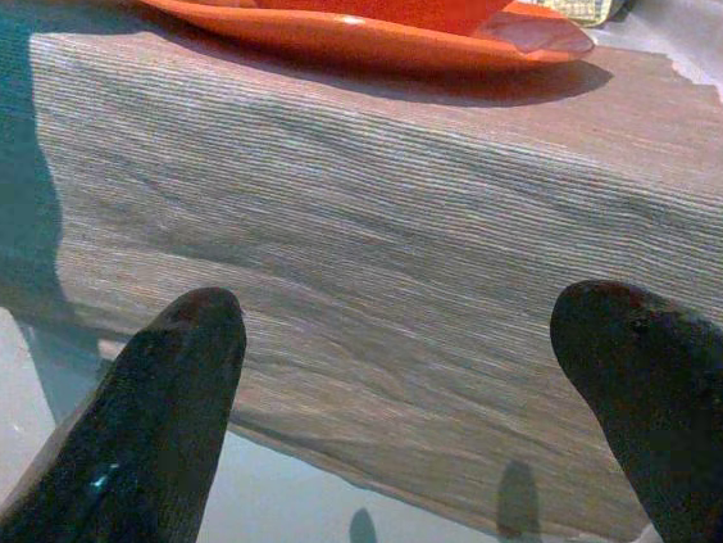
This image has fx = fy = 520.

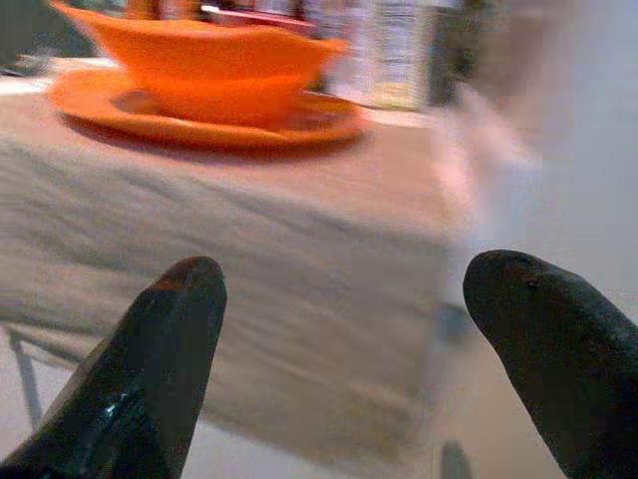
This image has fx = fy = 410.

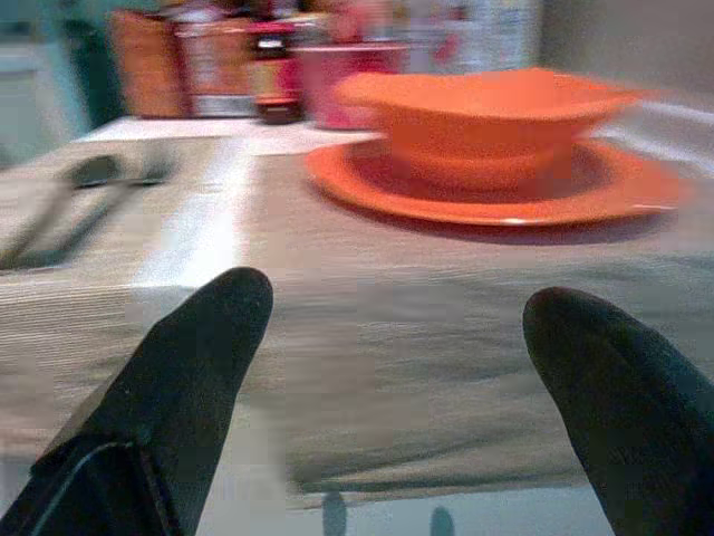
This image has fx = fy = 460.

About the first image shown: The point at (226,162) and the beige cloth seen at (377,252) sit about six centimetres from each other.
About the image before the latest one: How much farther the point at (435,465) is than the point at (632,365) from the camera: eighteen centimetres.
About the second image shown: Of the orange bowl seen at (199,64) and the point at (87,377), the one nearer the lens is the point at (87,377).
